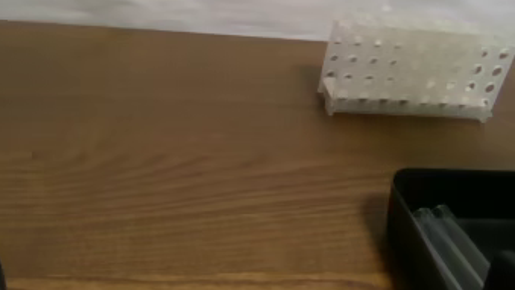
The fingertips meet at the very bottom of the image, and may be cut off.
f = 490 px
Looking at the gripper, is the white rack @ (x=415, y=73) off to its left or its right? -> Right
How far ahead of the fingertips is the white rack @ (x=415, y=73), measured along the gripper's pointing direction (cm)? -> 38.2 centimeters
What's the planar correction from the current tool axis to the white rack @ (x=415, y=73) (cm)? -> Right 16.2 centimeters / down 11.8 centimeters
